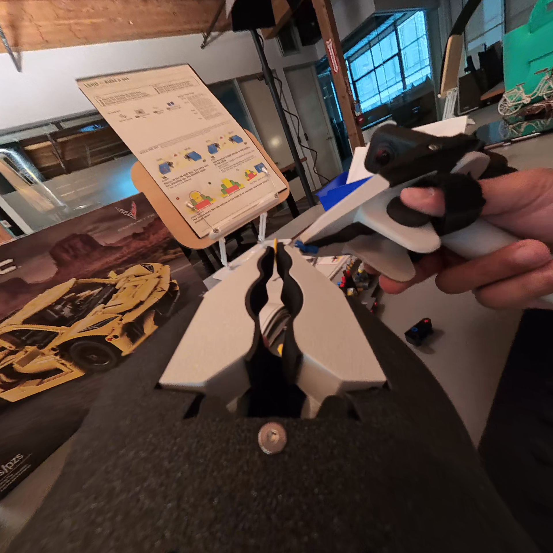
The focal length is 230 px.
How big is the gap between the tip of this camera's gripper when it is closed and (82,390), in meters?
0.389

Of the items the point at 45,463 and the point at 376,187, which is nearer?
the point at 376,187

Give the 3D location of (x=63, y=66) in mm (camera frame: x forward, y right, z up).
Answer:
(2782, -2551, 2520)

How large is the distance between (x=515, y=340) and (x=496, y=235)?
0.301ft

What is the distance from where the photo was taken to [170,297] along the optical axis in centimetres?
44.4

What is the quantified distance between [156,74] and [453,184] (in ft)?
2.516

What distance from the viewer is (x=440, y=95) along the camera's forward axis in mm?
1152

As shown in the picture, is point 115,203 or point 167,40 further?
point 167,40

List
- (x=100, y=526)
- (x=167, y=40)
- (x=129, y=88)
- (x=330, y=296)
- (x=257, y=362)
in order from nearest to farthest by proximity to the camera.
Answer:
(x=100, y=526)
(x=257, y=362)
(x=330, y=296)
(x=129, y=88)
(x=167, y=40)

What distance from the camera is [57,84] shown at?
9.075 feet

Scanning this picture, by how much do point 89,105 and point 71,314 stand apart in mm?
4039

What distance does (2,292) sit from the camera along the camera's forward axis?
0.965 ft

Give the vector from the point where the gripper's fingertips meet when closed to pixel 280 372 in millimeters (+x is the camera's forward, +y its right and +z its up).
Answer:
(98, 4, -119)

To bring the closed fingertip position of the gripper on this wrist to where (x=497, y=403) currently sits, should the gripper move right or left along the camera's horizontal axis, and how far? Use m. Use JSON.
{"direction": "right", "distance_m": 0.142}

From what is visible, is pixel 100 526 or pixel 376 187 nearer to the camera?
pixel 100 526

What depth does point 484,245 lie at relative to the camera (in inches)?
5.85

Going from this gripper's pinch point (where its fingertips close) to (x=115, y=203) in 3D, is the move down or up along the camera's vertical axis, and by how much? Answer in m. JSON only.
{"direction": "up", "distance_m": 0.108}

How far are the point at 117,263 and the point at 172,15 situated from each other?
492.4cm

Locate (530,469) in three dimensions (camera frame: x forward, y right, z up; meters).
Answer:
(0.119, 0.130, -0.099)

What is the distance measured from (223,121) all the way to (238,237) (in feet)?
7.548

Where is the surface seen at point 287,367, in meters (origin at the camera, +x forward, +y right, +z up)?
(0.081, 0.004, -0.032)

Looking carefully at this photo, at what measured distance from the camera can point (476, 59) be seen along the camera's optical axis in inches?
128.40

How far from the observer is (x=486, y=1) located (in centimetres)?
452.7

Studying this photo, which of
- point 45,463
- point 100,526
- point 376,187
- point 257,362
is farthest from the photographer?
point 45,463

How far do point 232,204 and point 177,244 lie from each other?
17.4 centimetres

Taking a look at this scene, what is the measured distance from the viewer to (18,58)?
2558 mm

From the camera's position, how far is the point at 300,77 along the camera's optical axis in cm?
489.6
